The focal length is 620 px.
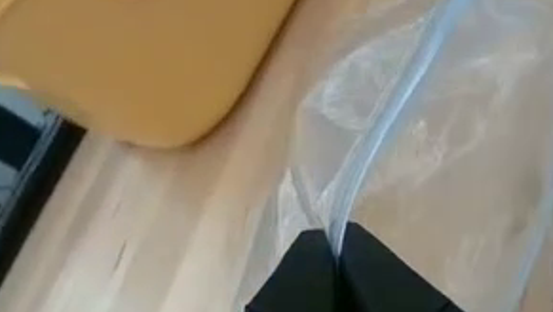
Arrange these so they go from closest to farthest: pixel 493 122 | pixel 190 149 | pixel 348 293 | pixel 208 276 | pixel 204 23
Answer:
1. pixel 348 293
2. pixel 493 122
3. pixel 208 276
4. pixel 204 23
5. pixel 190 149

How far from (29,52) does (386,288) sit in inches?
9.21

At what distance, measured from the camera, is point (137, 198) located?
0.347 meters

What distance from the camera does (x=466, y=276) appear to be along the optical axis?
0.186 meters

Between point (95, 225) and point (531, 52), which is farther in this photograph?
point (95, 225)

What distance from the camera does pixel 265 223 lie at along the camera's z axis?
262 millimetres

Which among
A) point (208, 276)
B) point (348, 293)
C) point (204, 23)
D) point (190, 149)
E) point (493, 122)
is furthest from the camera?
point (190, 149)

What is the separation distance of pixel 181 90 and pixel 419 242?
14.7 centimetres

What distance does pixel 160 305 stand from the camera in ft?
0.924

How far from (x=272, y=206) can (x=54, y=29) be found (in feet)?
0.388

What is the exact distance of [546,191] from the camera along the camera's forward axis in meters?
0.183

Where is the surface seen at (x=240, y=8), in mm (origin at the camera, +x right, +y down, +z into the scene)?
(-18, -73, 304)

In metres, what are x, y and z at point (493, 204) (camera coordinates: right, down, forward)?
(0.068, 0.015, 0.193)

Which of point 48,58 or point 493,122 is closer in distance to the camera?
point 493,122

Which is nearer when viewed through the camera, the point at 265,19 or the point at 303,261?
the point at 303,261

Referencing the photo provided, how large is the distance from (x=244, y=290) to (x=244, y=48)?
125mm

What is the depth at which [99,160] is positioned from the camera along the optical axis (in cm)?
40.7

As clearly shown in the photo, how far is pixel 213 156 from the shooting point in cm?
31.7

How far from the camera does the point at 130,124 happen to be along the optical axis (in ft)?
1.063

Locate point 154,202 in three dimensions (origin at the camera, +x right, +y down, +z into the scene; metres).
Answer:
(-0.065, 0.025, 0.331)

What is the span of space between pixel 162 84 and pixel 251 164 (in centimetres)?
5.8

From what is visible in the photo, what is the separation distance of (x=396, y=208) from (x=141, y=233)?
15.7 cm

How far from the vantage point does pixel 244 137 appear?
0.306m
